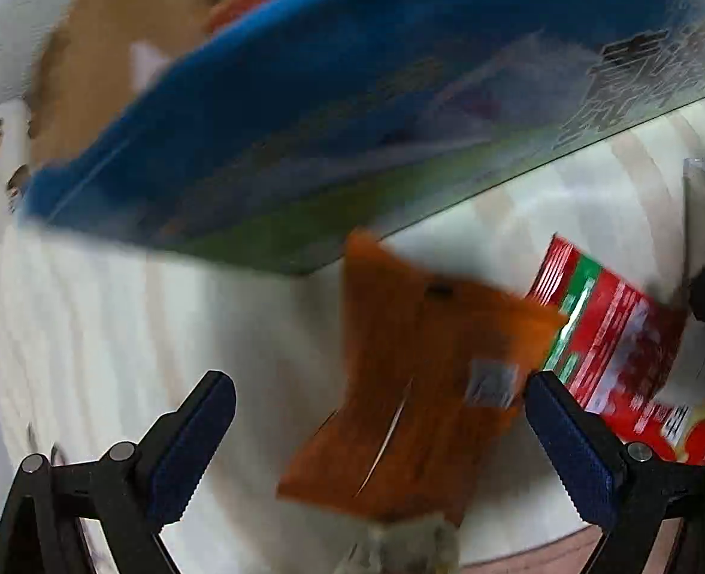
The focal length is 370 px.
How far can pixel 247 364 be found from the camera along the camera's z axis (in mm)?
135

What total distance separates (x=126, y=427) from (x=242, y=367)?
0.085 meters

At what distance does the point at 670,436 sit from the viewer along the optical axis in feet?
0.297

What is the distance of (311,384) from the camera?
0.424 feet

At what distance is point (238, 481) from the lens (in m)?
0.134

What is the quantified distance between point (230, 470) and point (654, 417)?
167mm

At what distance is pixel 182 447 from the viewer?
0.239 ft

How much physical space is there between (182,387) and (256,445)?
41mm

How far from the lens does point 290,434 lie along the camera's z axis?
0.130m

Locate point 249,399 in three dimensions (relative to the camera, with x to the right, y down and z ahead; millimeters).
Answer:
(-40, 43, 134)

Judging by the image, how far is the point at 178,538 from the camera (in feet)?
0.464

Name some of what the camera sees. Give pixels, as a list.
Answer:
- carton (351, 57)

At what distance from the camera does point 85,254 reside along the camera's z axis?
0.166m

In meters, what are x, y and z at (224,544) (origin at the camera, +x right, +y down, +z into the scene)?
(-0.062, 0.122, 0.136)

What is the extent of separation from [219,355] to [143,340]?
0.048 m
